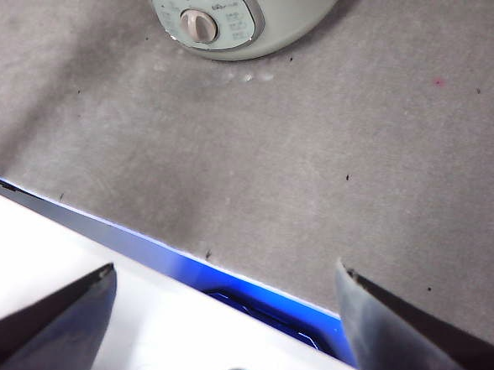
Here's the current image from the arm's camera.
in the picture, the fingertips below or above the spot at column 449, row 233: Below.
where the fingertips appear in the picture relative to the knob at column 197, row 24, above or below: Below.
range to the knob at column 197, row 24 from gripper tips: 33 cm.
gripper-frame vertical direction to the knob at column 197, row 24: Up.
